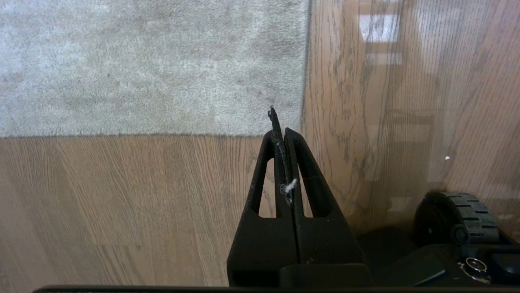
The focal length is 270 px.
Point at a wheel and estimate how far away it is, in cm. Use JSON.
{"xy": [453, 220], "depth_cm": 44.3}
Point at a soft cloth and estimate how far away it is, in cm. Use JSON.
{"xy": [120, 66], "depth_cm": 44.6}
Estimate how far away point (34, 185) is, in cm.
56.5
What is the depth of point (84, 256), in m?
0.642
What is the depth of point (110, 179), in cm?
55.1
